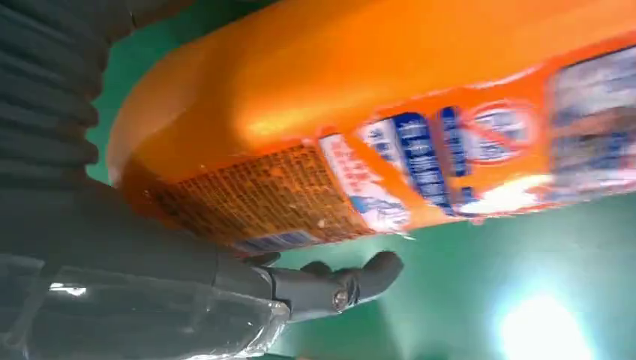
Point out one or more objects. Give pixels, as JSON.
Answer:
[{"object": "bottle", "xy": [376, 112]}]

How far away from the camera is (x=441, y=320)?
1.092ft
